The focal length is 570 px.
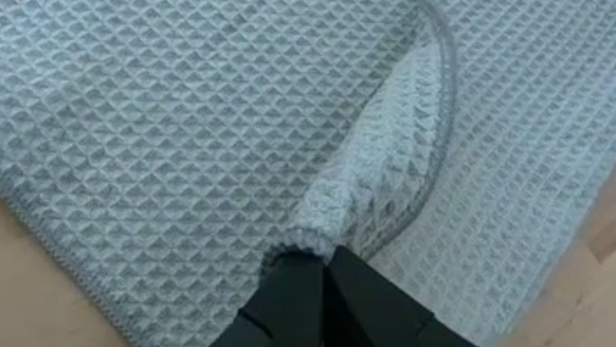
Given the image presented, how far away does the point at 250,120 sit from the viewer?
0.235 m

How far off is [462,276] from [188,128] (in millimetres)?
124

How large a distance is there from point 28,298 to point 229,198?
0.079m

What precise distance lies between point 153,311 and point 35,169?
0.220ft

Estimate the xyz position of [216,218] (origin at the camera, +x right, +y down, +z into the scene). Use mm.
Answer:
(-35, 17, 216)

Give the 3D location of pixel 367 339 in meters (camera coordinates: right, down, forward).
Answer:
(0.007, 0.021, 0.072)

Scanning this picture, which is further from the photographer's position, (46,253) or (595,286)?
(595,286)

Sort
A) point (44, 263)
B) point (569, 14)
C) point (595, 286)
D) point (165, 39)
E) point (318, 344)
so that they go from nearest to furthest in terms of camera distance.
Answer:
point (318, 344) → point (44, 263) → point (165, 39) → point (595, 286) → point (569, 14)

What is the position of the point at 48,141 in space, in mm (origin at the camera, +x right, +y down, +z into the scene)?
(-97, -12, 205)

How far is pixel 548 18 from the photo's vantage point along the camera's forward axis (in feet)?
1.022

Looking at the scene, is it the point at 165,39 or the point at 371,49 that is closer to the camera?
the point at 165,39

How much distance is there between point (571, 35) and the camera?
0.312m

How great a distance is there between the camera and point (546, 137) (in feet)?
0.902

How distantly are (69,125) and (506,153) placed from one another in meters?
0.188

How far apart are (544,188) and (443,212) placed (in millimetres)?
57

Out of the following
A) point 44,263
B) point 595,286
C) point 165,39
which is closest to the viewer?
point 44,263

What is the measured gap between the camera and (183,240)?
0.685 feet

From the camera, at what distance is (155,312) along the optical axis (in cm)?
19.7

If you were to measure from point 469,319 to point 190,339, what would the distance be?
108 mm

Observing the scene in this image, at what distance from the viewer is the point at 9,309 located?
0.597ft

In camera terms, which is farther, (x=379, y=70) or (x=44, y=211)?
(x=379, y=70)

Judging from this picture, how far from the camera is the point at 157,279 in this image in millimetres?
201

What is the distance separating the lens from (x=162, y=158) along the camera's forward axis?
218mm
